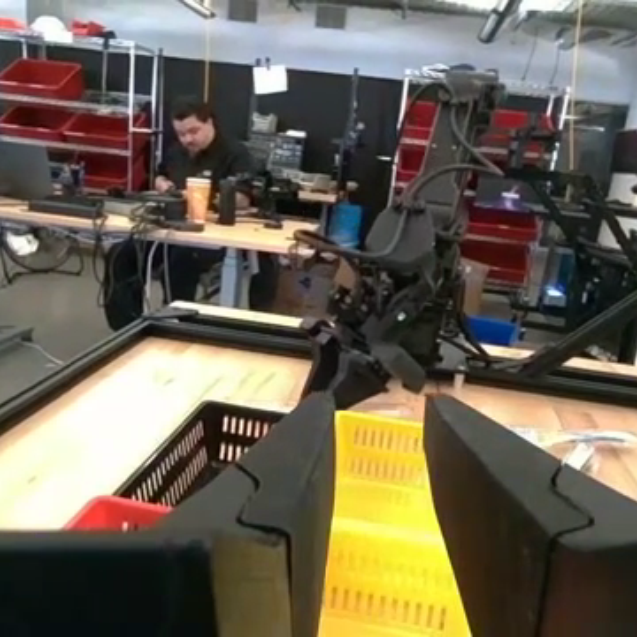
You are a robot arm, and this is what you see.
- Gripper needs to face the yellow basket seen at (390, 595). What's the shift across and up/down in cm? Format: JSON Use signs: + is left and up.
- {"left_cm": -2.4, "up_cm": -20.7}
- How far does the hand need to go straight ahead to be even with the yellow basket seen at (390, 595) in cm? Format: JSON
- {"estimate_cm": 16.3}
